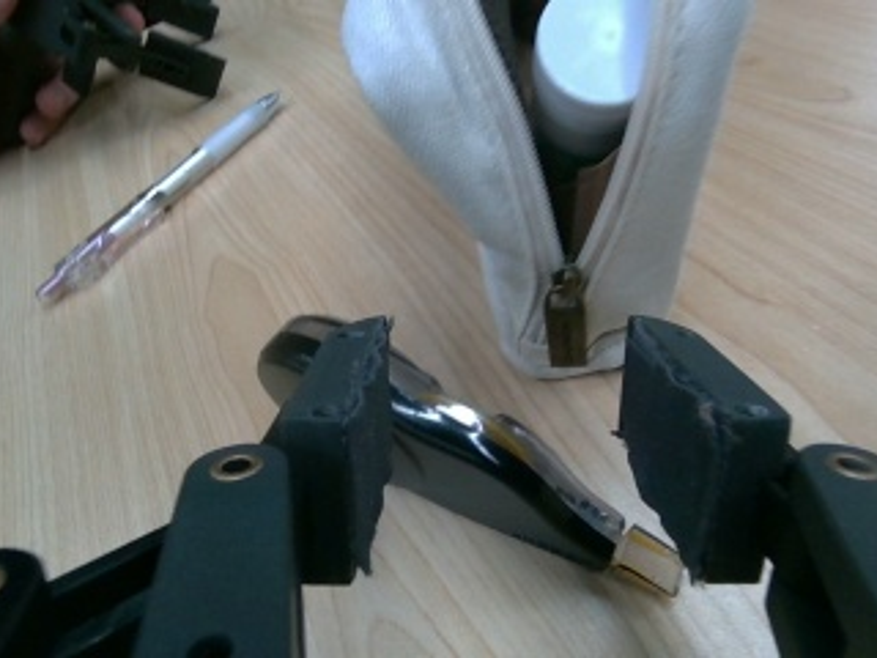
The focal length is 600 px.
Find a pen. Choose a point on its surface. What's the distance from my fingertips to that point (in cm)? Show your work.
Where the fingertips would meet: at (506, 363), depth ≈ 11.2 cm
Pen: at (163, 198), depth ≈ 26.2 cm
Ahead = object depth - fingertip depth = 26.2 - 11.2 = 15.0 cm
Right of the fingertips ≈ -13.9 cm
Down from the fingertips ≈ -6.4 cm
Total distance = √(ahead² + right² + down²) = √(15.0² + (-13.9)² + (-6.4)²) = 21.4 cm
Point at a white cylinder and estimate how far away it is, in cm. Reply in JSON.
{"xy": [585, 64], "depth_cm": 10.6}
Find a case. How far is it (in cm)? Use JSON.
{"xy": [456, 165], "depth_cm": 11.5}
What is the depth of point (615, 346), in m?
0.150
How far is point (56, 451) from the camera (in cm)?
18.9
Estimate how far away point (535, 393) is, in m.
0.161
